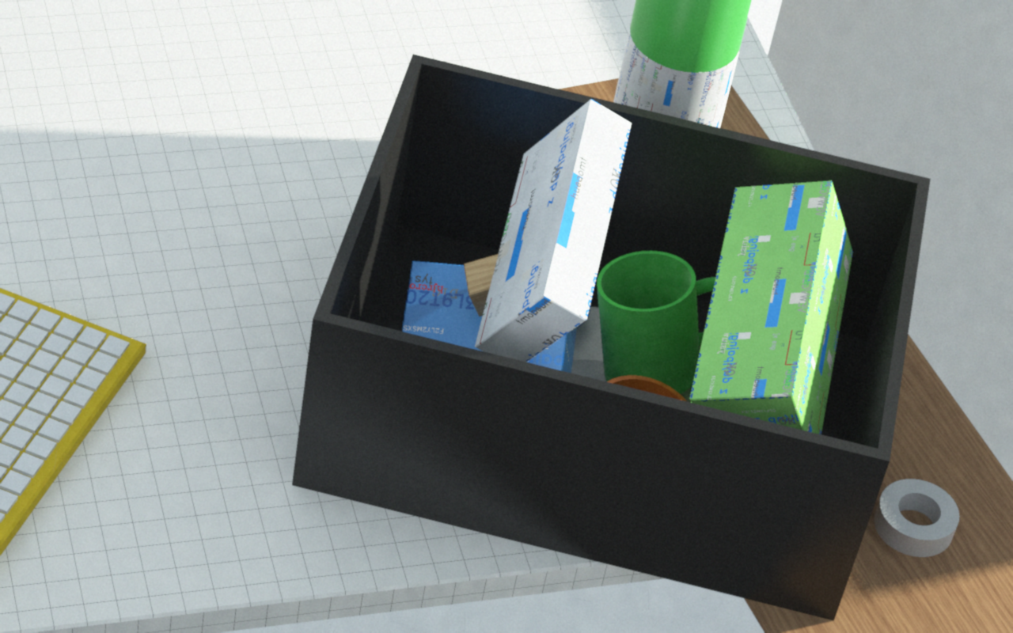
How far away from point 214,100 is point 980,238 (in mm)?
933

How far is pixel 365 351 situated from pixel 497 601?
4.365 ft

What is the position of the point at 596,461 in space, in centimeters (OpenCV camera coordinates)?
(6.2, 10.0, 190.1)

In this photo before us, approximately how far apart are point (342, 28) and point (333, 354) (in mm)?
552

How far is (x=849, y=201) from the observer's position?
207.8 cm

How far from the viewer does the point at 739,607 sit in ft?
10.537

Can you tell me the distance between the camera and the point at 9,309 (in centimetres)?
205.0

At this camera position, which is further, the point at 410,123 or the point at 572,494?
the point at 410,123

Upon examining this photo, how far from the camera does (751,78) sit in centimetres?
238.9

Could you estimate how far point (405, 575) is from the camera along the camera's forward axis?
1.939 metres

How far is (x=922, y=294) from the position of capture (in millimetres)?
2992

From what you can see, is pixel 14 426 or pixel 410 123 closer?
pixel 14 426

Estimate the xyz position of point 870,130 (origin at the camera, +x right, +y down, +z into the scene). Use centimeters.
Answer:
(40.8, -20.9, 308.6)

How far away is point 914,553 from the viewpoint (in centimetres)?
201.4

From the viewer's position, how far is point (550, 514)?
1.947 m

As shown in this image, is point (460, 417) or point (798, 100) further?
point (798, 100)

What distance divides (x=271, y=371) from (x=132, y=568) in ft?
0.719
